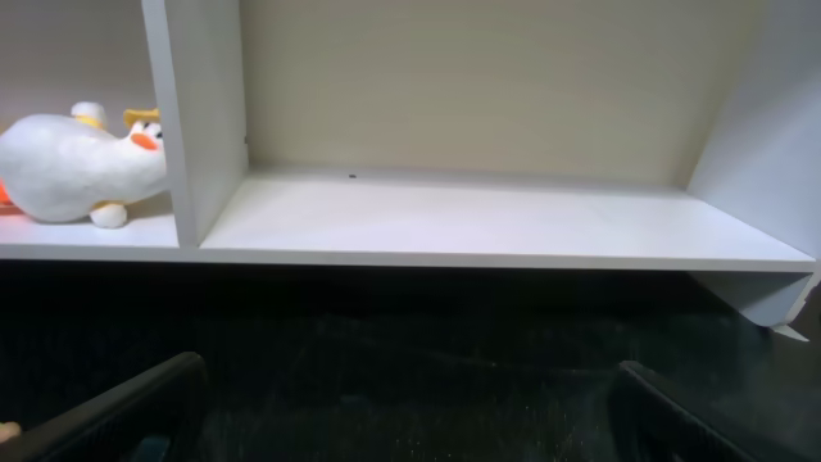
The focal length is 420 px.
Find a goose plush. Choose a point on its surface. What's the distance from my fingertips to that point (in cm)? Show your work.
Where the fingertips would meet: pixel (409, 364), depth ~ 9.9 cm
Goose plush: pixel (78, 172), depth ~ 28.7 cm
Ahead = object depth - fingertip depth = 28.7 - 9.9 = 18.8 cm
Right of the fingertips ~ -22.7 cm
Down from the fingertips ~ -7.4 cm
Distance = sqrt(ahead**2 + right**2 + down**2) = sqrt(18.8**2 + (-22.7)**2 + (-7.4)**2) = 30.4 cm
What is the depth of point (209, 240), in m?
0.305
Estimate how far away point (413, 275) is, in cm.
47.2
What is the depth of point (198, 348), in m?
0.344
